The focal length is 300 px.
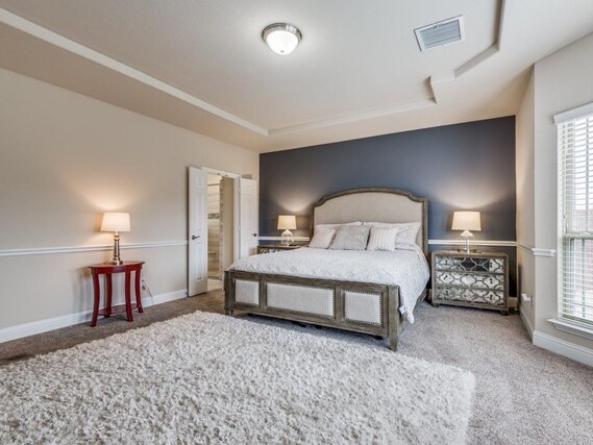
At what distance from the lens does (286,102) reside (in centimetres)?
388

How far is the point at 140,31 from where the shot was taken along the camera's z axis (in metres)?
2.49

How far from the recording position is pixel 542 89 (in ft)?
8.40

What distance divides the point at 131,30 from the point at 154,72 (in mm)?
650

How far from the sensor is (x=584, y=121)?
7.42 feet

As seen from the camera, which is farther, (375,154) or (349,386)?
(375,154)

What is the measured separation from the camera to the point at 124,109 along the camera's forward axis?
3880 millimetres

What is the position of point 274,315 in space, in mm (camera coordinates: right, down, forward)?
(-226, 986, 3227)

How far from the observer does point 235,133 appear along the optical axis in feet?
15.9

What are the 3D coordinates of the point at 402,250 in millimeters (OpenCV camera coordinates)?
(1437, 379, 4014)

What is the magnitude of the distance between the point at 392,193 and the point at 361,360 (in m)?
2.97

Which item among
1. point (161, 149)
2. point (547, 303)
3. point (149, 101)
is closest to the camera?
point (547, 303)

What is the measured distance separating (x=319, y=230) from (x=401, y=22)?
3.07 meters

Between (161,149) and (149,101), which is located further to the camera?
(161,149)

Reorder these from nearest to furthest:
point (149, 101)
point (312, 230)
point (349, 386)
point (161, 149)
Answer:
point (349, 386) < point (149, 101) < point (161, 149) < point (312, 230)

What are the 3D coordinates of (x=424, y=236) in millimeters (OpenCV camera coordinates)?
(1885, 199, 4359)

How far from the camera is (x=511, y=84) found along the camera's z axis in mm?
3064

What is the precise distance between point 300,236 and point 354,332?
282 centimetres

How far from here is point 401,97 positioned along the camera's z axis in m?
3.67

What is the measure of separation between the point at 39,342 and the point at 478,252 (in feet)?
16.0

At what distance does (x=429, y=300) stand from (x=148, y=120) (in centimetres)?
453

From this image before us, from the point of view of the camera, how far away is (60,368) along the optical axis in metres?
2.28

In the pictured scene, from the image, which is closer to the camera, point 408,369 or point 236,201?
point 408,369
